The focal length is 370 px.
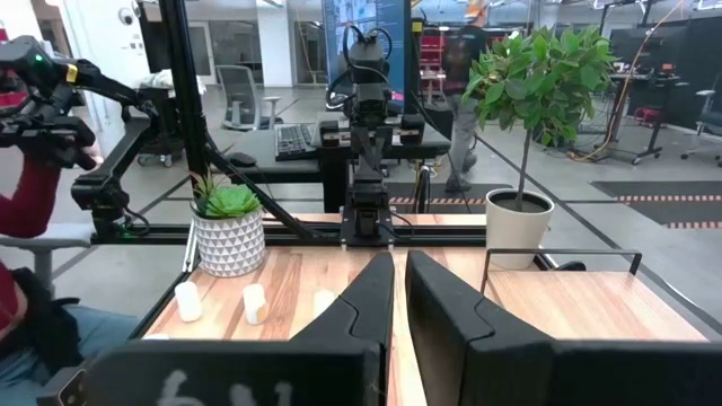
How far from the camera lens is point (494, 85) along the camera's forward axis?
63.6 centimetres

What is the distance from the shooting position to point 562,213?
3.23 m

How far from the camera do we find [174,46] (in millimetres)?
718

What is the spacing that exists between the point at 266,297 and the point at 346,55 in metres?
0.48

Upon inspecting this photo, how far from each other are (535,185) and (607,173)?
1.11m

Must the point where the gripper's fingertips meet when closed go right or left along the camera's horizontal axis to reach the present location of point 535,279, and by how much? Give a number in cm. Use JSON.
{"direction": "right", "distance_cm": 21.2}

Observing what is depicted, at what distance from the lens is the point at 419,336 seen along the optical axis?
87 mm

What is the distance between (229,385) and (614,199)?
13.852 ft

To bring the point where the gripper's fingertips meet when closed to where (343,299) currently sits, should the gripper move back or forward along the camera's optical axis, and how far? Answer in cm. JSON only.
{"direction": "back", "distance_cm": 3.6}

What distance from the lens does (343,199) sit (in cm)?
138.8

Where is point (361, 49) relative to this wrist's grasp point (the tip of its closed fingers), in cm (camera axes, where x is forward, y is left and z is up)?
(52.2, 1.7, 28.9)

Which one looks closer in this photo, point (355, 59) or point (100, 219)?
point (355, 59)

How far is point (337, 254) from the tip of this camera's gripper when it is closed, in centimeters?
80.0

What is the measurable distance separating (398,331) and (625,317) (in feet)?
1.03

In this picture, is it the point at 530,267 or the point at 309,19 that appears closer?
the point at 530,267

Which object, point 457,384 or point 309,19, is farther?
point 309,19

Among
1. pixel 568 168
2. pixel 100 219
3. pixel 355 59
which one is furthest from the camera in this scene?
pixel 568 168

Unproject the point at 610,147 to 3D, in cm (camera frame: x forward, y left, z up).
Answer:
(475.1, -319.7, 77.1)

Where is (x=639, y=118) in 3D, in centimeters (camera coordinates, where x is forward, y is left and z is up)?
(474.9, -356.9, 114.0)

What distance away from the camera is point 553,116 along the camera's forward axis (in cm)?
62.9

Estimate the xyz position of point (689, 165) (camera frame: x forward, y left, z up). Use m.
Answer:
(4.483, -3.995, 0.507)

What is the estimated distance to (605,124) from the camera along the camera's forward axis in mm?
4957

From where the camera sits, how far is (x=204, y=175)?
0.83 meters

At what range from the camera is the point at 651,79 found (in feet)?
14.97

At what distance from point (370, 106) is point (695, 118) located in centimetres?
562.8

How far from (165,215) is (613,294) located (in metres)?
3.40

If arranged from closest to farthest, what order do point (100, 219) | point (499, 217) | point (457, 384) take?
1. point (457, 384)
2. point (499, 217)
3. point (100, 219)
